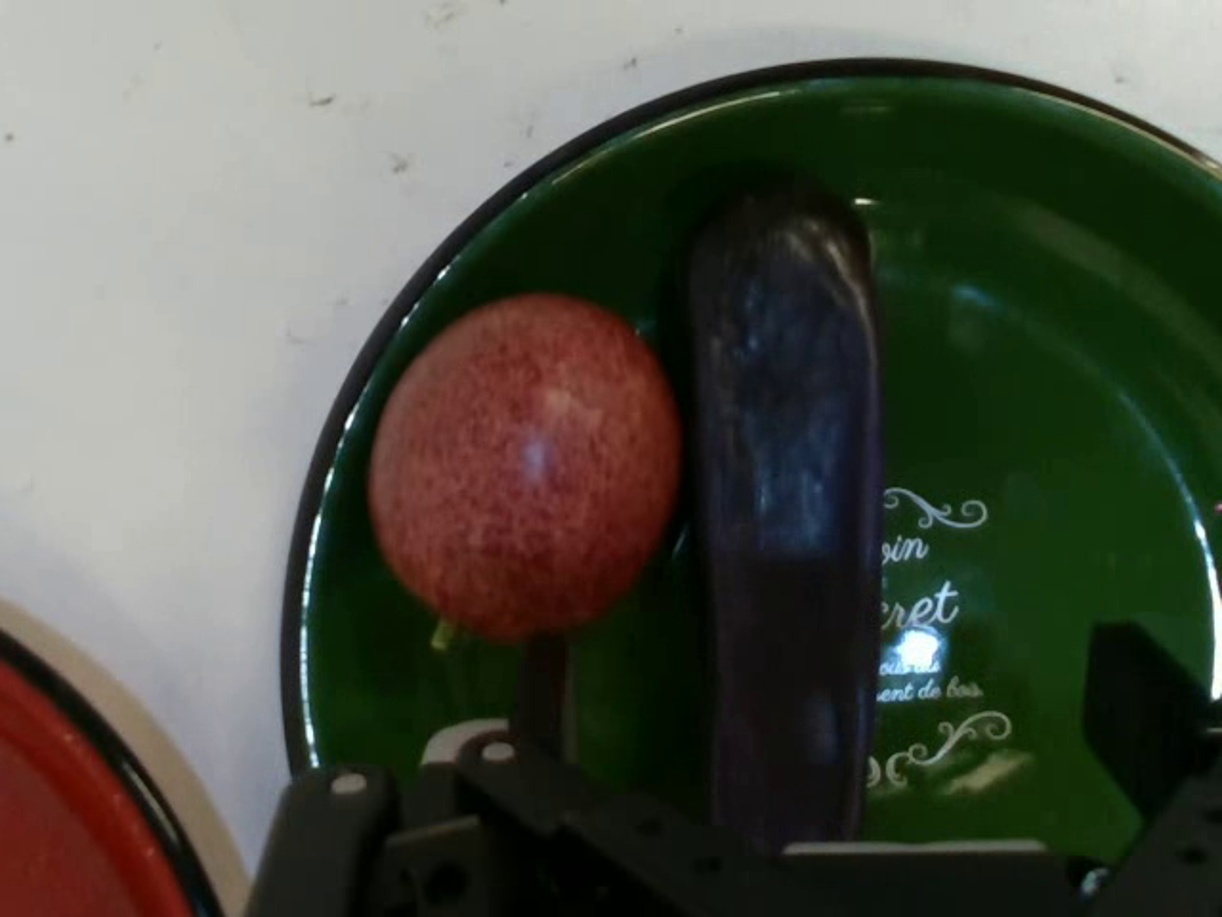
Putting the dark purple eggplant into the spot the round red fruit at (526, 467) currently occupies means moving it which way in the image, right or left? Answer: left
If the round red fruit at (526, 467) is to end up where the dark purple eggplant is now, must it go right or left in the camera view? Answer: right
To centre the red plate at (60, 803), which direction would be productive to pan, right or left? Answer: left
